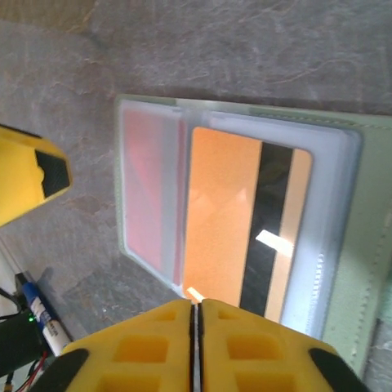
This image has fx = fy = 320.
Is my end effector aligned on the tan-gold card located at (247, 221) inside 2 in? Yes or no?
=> Yes
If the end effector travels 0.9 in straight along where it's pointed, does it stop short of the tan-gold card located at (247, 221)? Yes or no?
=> Yes
